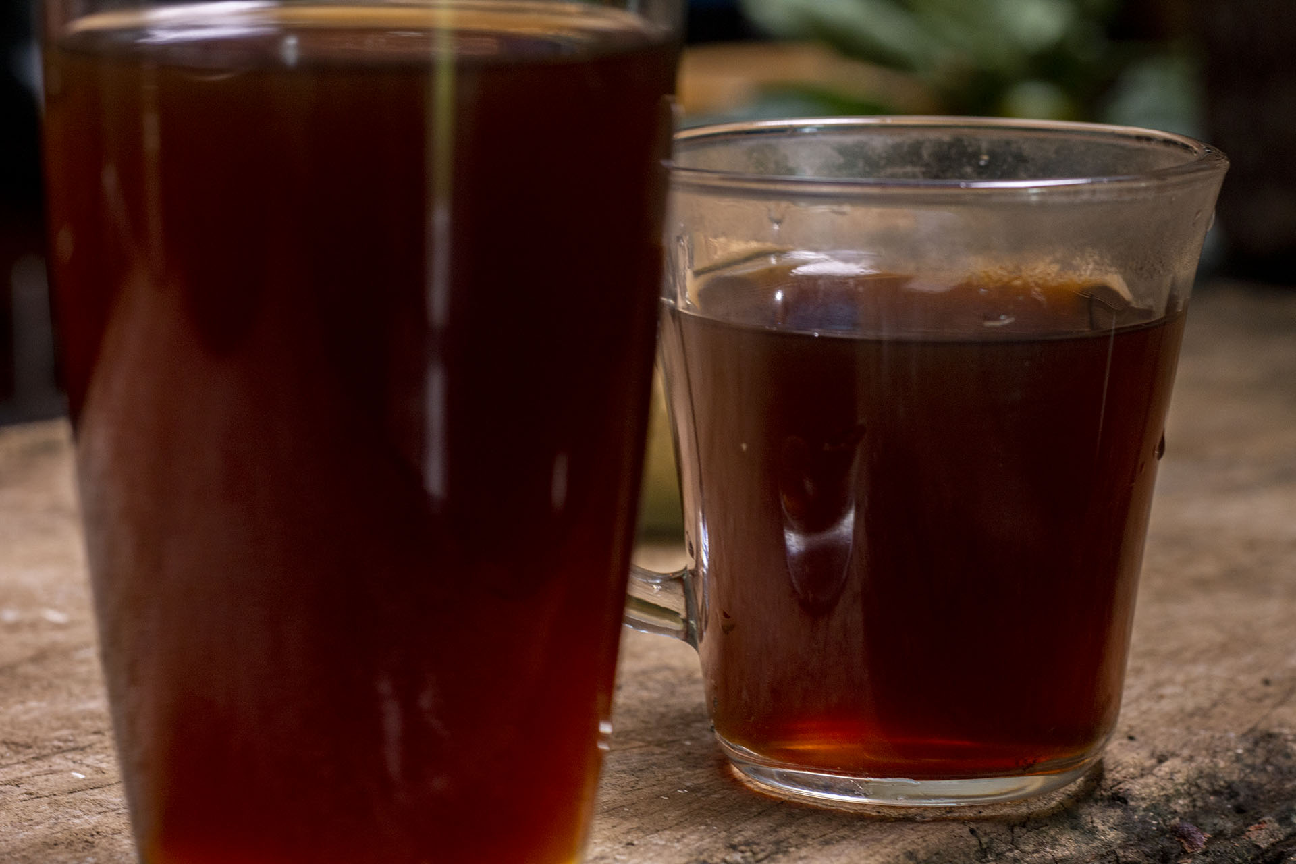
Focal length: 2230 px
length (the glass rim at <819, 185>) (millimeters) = 80
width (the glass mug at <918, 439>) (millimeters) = 71
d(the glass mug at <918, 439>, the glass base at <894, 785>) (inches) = 2.1
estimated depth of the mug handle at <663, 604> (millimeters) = 354
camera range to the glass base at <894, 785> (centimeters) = 33.1
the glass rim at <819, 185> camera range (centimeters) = 31.3
